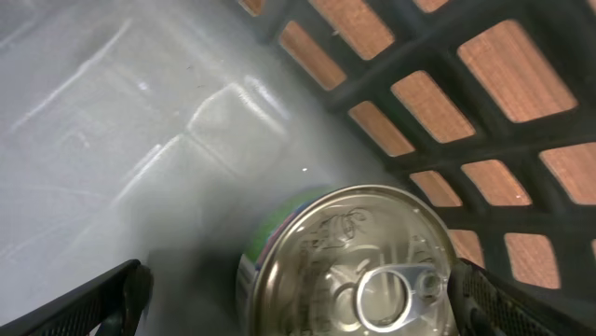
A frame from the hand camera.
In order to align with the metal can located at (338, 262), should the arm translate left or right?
right
